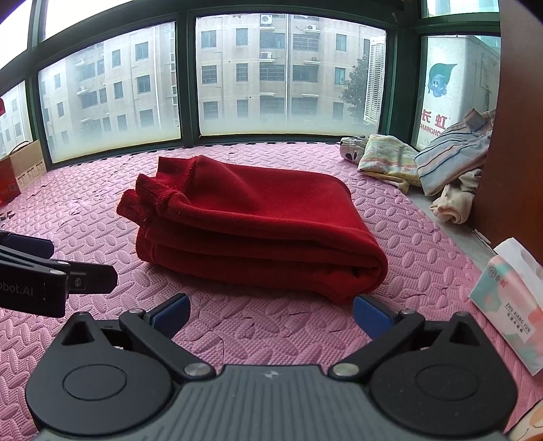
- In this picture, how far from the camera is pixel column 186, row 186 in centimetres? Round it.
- about 25 centimetres
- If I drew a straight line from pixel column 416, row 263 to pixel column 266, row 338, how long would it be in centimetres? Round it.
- about 19 centimetres
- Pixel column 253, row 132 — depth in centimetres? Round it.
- about 71 centimetres
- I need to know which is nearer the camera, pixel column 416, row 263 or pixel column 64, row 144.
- pixel column 416, row 263
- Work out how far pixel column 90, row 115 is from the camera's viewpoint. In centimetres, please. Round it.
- about 61 centimetres
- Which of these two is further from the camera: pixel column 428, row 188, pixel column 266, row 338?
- pixel column 428, row 188
